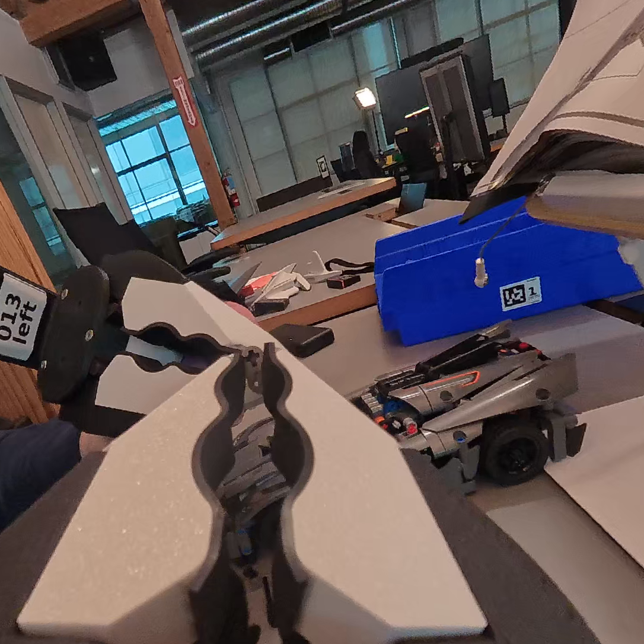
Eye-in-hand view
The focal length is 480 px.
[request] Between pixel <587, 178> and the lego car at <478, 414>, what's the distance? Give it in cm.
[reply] 14.2cm.
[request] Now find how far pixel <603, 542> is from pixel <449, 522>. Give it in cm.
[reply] 25.1cm.
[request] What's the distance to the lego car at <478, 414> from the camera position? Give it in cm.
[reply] 32.6cm.
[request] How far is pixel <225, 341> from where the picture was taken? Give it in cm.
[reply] 17.6cm.
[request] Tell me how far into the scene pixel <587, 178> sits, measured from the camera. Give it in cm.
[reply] 28.3cm.
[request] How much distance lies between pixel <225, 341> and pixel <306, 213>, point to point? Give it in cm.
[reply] 179.9cm.
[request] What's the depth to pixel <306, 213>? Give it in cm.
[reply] 193.1cm.
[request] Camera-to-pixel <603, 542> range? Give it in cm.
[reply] 27.1cm.
